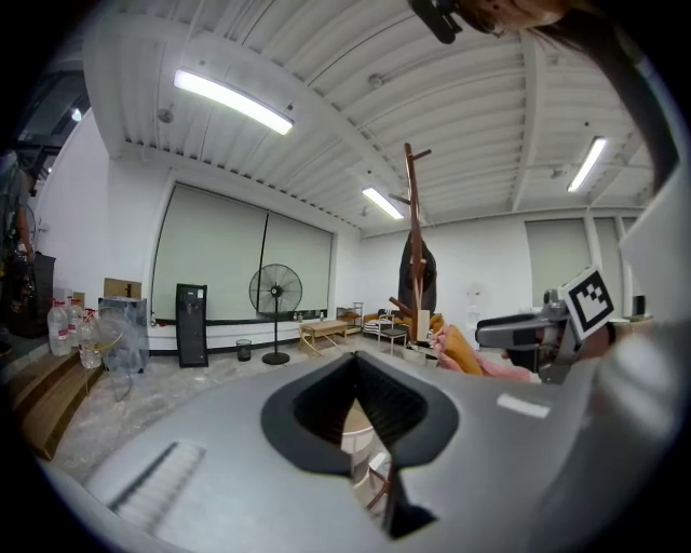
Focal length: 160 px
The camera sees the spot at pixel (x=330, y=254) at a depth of 3.96 m.
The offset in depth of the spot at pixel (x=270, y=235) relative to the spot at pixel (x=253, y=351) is 0.59 m.
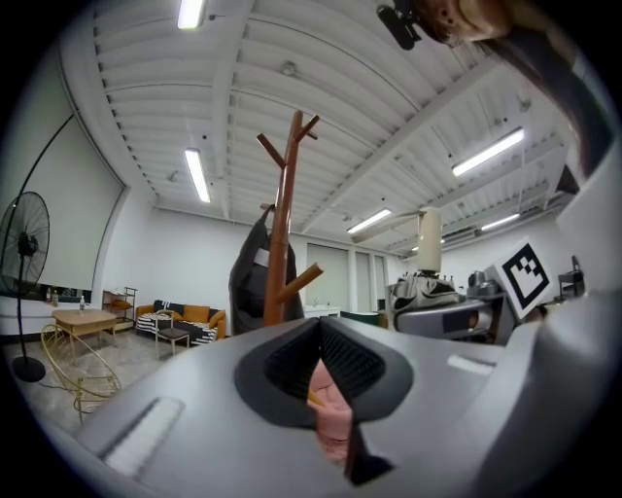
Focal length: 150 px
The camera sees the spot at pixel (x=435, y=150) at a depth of 1.41 m.
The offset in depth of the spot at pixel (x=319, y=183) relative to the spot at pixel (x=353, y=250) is -2.17 m.
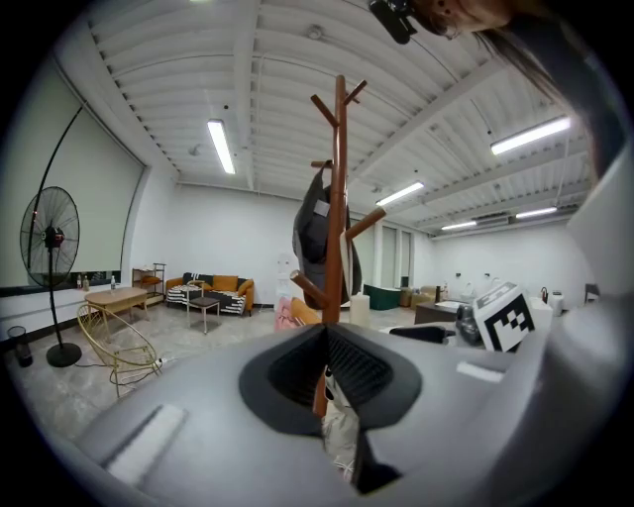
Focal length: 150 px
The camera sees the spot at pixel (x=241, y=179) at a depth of 2.90 m.
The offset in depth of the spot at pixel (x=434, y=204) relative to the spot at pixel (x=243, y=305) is 0.78 m.
